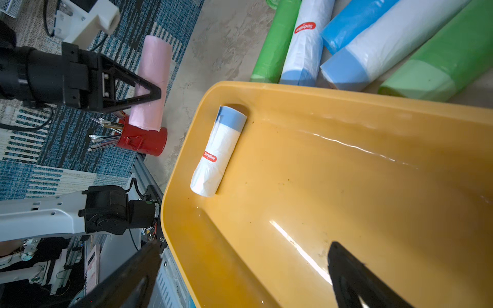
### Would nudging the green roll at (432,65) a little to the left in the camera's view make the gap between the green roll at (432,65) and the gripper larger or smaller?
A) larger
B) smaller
B

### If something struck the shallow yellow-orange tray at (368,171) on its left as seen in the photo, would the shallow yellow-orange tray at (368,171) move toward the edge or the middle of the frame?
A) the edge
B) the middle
A

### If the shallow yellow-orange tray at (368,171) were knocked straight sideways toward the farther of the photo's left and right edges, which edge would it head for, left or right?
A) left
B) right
A

